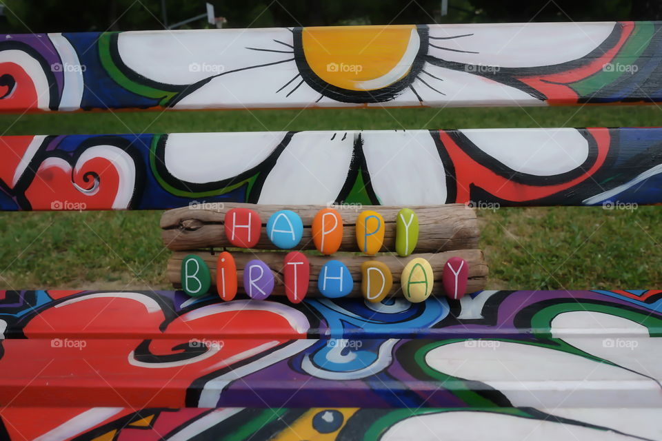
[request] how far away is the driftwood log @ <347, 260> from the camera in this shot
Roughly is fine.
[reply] 85 centimetres.
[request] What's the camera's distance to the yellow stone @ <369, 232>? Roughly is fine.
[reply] 82 centimetres.
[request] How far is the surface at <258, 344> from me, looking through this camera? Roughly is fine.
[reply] 77 centimetres.
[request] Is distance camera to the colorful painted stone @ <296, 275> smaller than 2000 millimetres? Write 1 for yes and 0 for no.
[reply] 1
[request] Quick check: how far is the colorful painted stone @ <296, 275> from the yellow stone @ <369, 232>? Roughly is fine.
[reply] 10 centimetres.
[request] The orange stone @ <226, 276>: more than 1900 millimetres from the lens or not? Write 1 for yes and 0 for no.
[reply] 0
